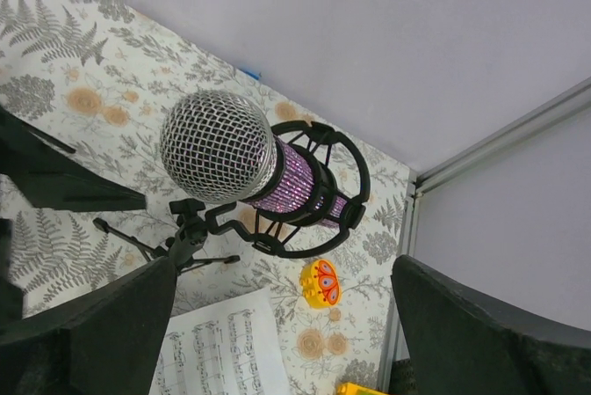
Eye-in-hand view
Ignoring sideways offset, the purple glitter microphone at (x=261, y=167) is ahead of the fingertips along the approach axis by 4 cm.
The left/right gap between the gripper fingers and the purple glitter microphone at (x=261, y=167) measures 1 cm left.
